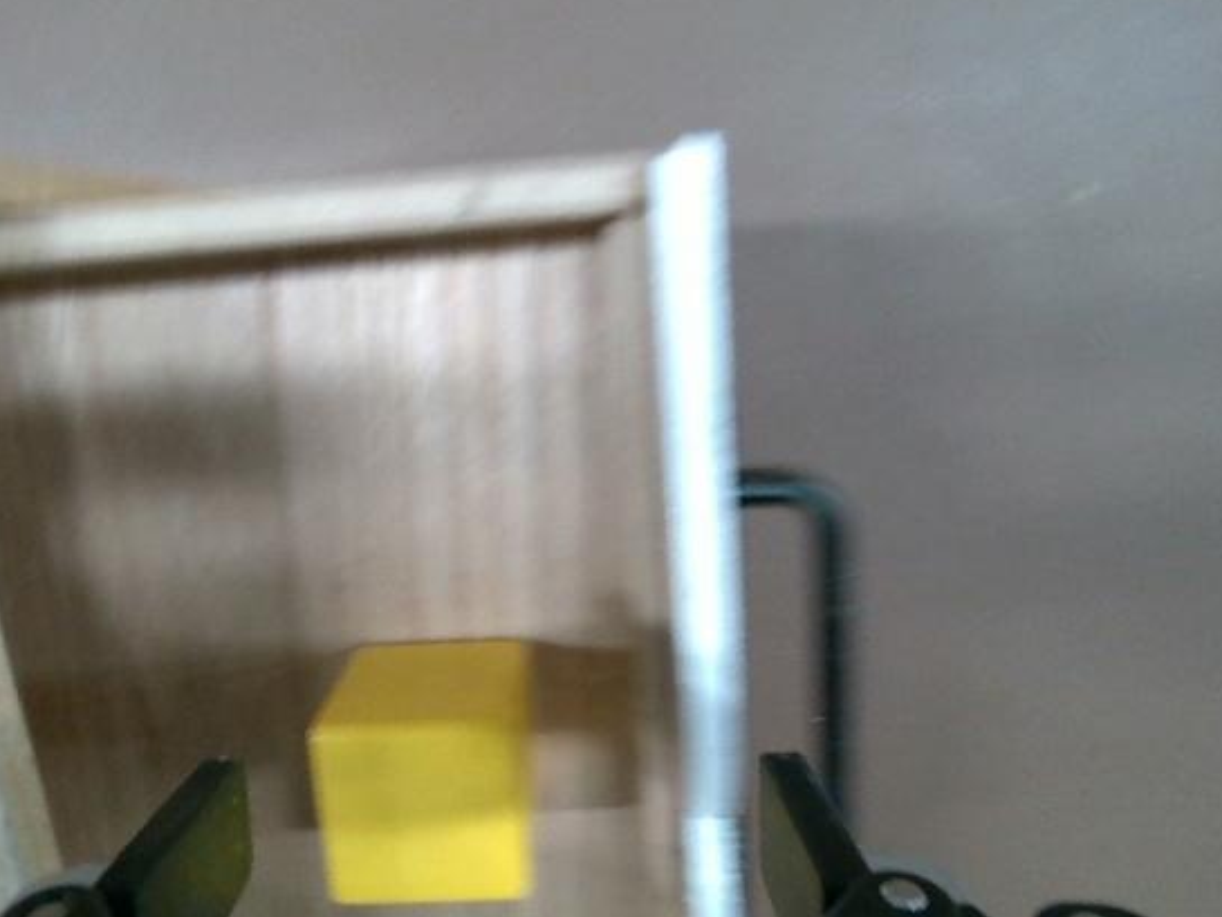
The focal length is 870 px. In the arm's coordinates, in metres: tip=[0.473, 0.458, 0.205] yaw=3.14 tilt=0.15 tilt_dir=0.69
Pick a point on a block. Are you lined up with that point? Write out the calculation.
Block: pixel (418, 740)
Where the gripper would land: (548, 620)
Gap right in the picture ≈ -0.023 m
Gap up in the picture ≈ -0.007 m
Picture right, in the arm's axes = (cos(yaw), sin(yaw)) = (cos(3.14), sin(3.14)) = (-1.000, 0.002)
Picture up, in the arm's axes = (-sin(yaw), cos(yaw)) = (-0.002, -1.000)
Move = gap right · picture right + gap up · picture up = -0.023 · (-1.000, 0.002) + (-0.007) · (-0.002, -1.000) = (0.023, 0.007) m
New position = tip + move = (0.473, 0.458) + (0.023, 0.007) = (0.496, 0.465) m
Length of the move = √(0.023² + 0.007²) = 0.024 m
Lined up (within 0.02 m)? 0.024 ≥ 0.02, so no
